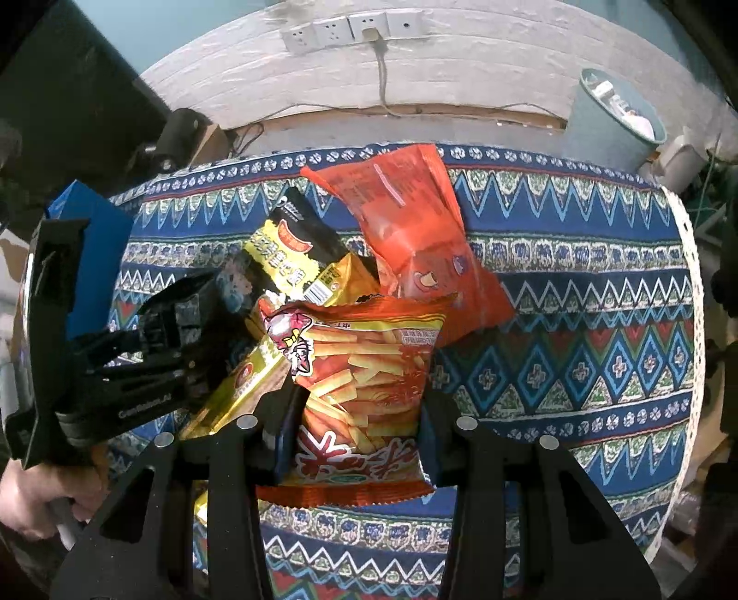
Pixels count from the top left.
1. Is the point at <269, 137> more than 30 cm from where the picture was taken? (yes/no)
yes
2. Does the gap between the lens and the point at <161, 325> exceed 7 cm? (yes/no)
yes
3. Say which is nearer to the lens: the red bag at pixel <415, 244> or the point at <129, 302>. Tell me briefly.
Pretty sure it's the red bag at pixel <415, 244>.
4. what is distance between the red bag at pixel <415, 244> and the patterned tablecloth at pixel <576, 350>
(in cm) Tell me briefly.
Just about 13.5 cm.
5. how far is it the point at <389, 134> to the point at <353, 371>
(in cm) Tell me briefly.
approx 72.5 cm
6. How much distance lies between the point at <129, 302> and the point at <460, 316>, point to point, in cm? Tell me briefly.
29.7 cm
